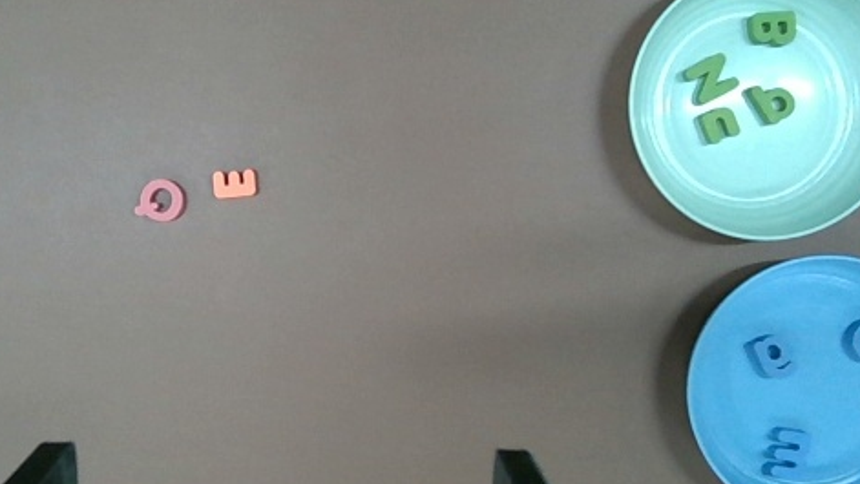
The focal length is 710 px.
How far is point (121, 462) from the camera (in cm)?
56.0
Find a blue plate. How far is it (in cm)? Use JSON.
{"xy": [797, 389], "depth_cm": 52.8}
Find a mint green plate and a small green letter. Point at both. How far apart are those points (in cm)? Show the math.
Mint green plate: at (769, 126), depth: about 52.6 cm
Small green letter: at (773, 26), depth: about 51.8 cm
Offset across the image: about 7.3 cm
Depth offset = 52.6 - 51.8 = 0.8 cm
Distance = sqrt(offset across the image^2 + depth offset^2) = sqrt(7.3^2 + 0.8^2) = 7.3 cm
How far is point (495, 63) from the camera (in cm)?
53.7
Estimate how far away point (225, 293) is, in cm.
55.1
